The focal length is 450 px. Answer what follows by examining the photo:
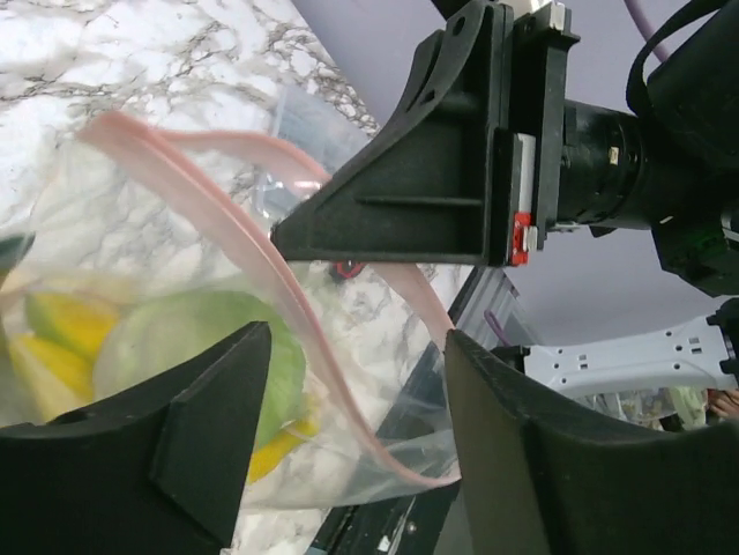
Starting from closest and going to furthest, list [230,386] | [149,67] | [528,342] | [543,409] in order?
1. [543,409]
2. [230,386]
3. [149,67]
4. [528,342]

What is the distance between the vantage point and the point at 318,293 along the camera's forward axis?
557mm

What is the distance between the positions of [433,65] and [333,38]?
0.632 meters

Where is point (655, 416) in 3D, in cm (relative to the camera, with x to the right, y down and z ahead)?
(62.1, 29.3, 98.3)

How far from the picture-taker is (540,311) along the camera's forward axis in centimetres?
86.0

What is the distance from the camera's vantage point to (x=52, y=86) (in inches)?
16.69

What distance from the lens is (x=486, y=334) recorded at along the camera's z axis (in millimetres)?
764

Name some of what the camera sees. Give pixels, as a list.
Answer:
- zipper [219, 220]

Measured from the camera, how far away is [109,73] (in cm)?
46.6

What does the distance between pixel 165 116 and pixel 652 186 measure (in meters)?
0.479

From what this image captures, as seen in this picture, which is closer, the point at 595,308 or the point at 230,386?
the point at 230,386

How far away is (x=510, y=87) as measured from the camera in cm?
18.1

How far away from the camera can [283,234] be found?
0.529 ft

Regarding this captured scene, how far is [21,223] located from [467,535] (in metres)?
0.606

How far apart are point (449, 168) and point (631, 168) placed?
0.087 metres

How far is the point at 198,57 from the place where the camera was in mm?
550

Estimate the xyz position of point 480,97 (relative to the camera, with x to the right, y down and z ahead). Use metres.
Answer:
(0.042, -0.072, 0.174)

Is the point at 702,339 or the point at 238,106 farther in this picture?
the point at 238,106
